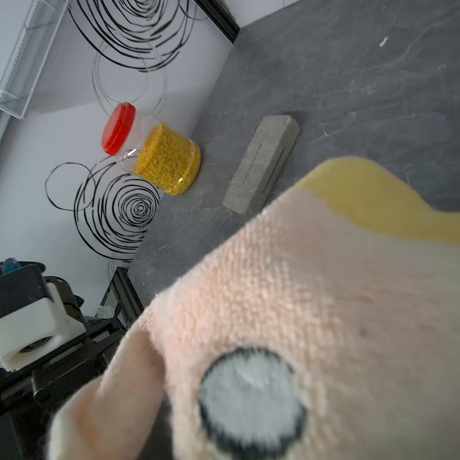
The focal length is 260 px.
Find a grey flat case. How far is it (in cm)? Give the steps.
Location: (262, 164)
Edge pixels: (243, 155), (280, 173)
Size in pixels = √((280 - 243)² + (173 - 155)²) = 41 px
Real size ≈ 6.9 cm
Depth = focal length · real size / size in pixels = 260 · 6.9 / 41 = 43.8 cm
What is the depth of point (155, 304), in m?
0.085
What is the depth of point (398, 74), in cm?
32.1
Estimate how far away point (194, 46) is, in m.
0.710
